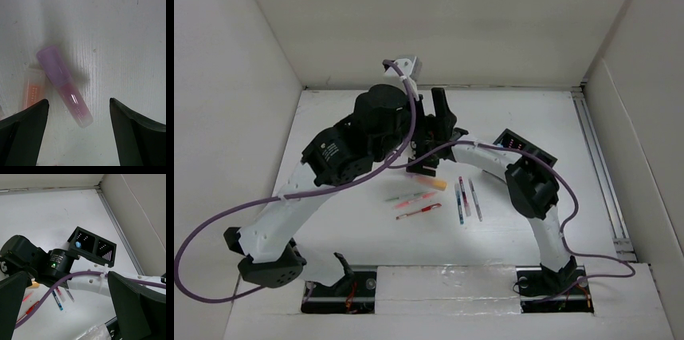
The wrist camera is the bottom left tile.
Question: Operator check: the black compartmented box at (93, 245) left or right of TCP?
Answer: right

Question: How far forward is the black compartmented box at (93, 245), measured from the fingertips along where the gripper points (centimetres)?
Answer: 29.7

